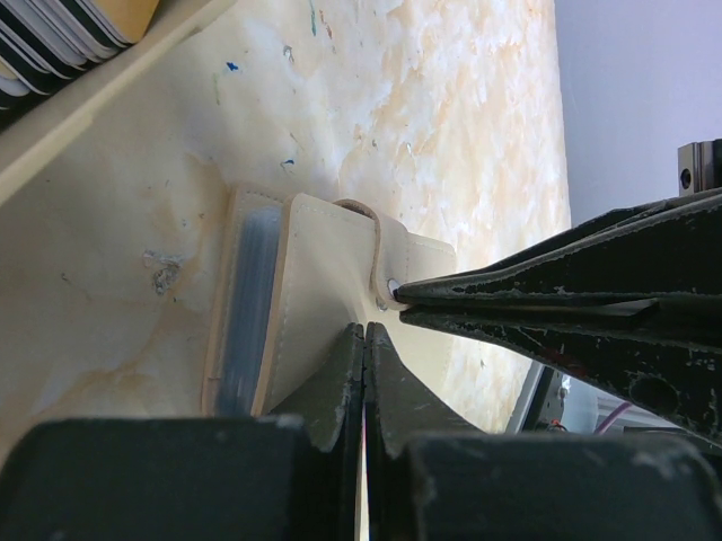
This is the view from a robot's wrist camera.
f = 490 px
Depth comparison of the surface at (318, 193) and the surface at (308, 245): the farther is the surface at (318, 193).
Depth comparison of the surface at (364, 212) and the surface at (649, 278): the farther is the surface at (364, 212).
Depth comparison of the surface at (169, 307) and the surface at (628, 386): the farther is the surface at (169, 307).
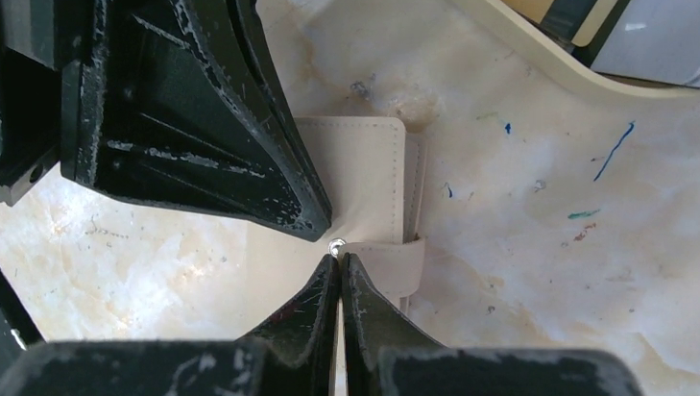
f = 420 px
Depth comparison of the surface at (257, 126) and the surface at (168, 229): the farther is the surface at (168, 229).
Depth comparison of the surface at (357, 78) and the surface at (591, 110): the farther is the surface at (357, 78).
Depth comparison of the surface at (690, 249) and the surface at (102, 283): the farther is the surface at (102, 283).
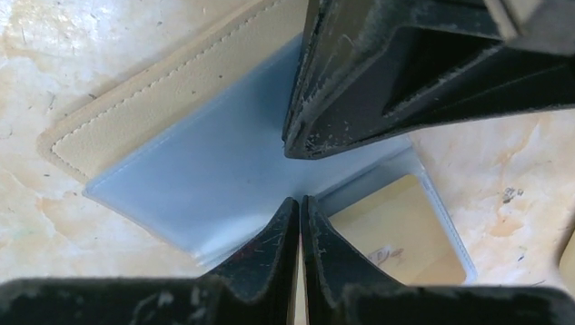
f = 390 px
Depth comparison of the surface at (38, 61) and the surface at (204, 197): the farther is the surface at (204, 197).
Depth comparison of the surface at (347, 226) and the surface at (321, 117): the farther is the surface at (347, 226).
